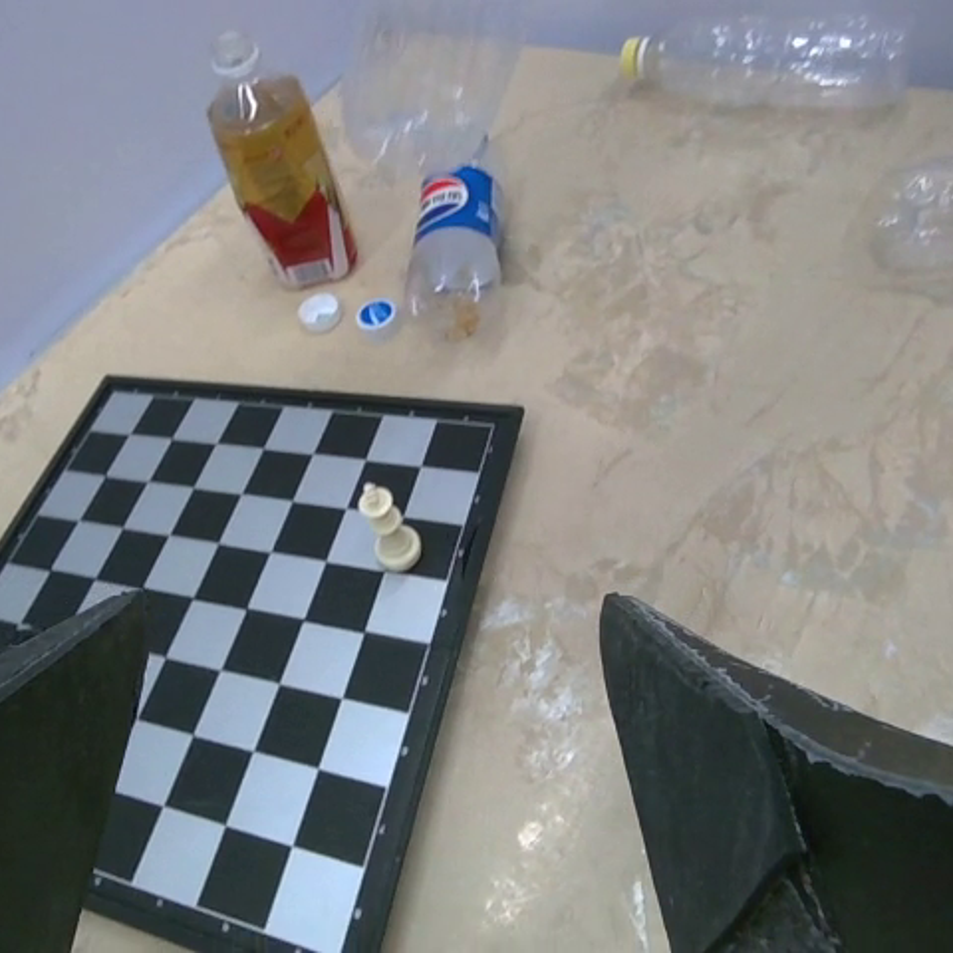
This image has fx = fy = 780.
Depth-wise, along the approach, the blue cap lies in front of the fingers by 378 mm.
